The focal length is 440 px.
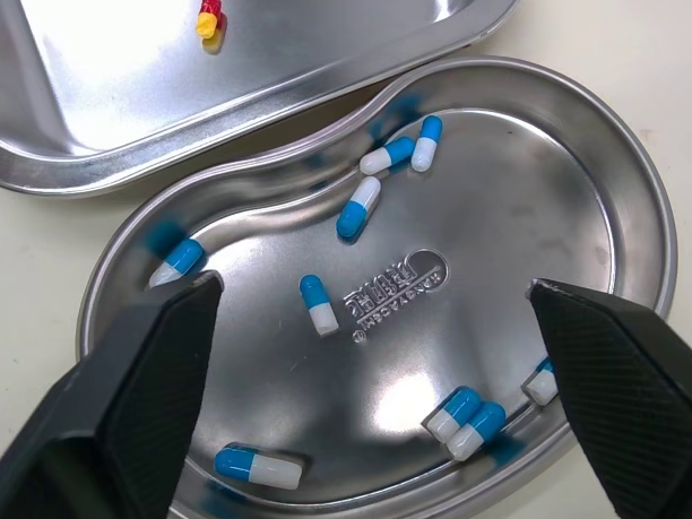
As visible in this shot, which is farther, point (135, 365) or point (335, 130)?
point (335, 130)

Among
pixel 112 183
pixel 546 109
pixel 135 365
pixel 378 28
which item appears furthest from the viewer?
pixel 378 28

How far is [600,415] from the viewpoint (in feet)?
0.249

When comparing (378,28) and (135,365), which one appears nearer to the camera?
(135,365)

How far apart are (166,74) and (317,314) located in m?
0.114

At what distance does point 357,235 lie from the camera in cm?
15.0

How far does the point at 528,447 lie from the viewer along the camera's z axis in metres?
0.115

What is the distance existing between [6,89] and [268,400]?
0.143 m

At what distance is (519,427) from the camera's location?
0.427 feet

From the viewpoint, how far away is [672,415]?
0.199ft

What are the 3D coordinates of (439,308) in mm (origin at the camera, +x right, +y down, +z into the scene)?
(30, 16, 144)

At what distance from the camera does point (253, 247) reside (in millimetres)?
148

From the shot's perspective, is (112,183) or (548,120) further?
(548,120)

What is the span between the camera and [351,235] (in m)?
0.150

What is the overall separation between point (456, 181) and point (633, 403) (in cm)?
10.2

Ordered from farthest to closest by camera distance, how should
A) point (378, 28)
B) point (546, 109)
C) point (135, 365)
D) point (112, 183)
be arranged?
point (378, 28) > point (546, 109) > point (112, 183) > point (135, 365)

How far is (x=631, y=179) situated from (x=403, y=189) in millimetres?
73

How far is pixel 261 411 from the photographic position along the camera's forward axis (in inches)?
5.25

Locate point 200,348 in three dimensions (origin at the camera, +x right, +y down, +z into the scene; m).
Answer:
(-0.029, 0.018, 0.087)

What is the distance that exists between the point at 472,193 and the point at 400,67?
0.049 meters

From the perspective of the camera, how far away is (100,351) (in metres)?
0.065

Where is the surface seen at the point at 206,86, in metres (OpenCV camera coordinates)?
(-0.054, -0.067, 0.170)
